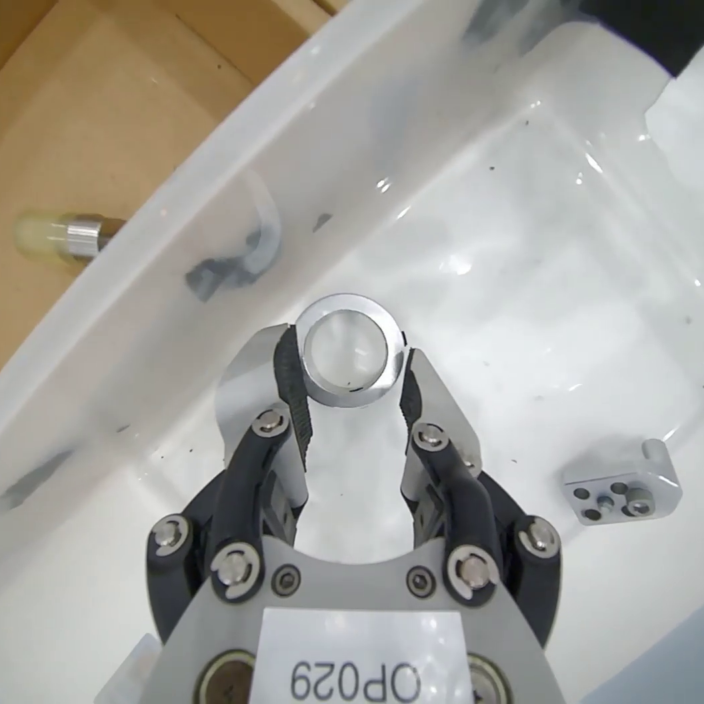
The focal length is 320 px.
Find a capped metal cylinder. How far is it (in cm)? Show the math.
Pixel: (65, 234)
Edges: (68, 261), (70, 213)
Span in the image = √((70 − 68)² + (261 − 213)²) = 48 px
Physical span ≈ 2.4 cm
Distance from the camera = focal length × physical span / span in the image = 320 × 2.4 / 48 = 16.0 cm
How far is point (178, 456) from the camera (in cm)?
15.5
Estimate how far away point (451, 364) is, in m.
0.147
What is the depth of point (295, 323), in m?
0.138
